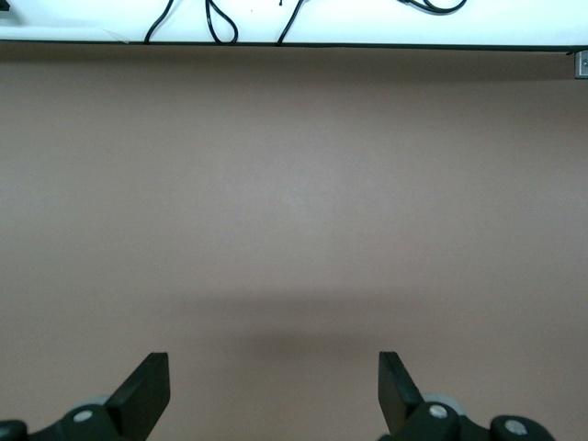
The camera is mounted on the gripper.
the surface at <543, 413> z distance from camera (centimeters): 54.9
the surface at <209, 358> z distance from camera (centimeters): 55.5
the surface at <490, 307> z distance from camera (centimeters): 55.5
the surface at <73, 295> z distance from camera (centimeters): 56.0
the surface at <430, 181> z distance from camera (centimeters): 56.0
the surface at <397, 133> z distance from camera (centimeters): 56.3
